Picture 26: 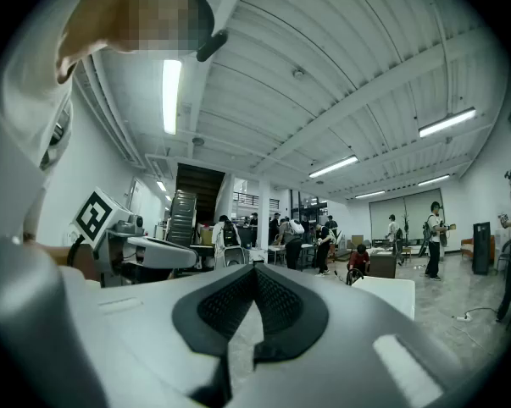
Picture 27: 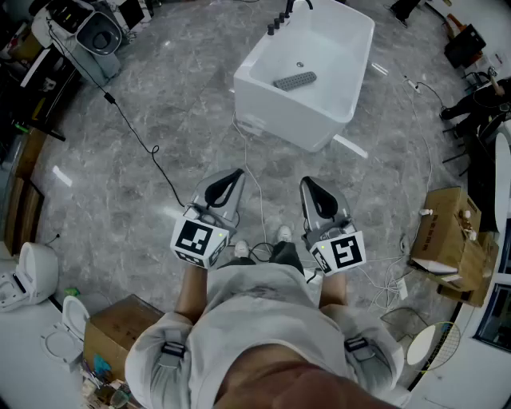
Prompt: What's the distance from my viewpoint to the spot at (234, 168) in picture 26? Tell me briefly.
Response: 3.11 meters from the camera.

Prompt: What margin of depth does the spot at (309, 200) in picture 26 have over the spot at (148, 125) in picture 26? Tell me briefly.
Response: Around 3.46 meters, I think.

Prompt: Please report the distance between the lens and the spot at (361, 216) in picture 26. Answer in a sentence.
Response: I'd say 4.56 meters.

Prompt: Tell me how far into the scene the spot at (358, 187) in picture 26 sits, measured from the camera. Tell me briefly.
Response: Roughly 4.13 meters from the viewpoint.

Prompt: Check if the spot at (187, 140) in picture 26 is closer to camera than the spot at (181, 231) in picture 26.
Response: yes

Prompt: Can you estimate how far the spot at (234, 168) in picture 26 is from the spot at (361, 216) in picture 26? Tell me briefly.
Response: Around 5.45 meters, point to point.

